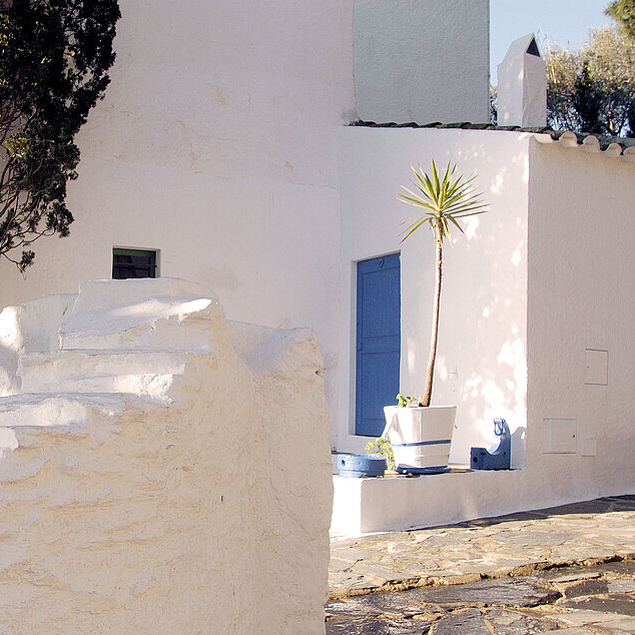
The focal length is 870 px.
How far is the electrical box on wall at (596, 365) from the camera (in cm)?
856.2
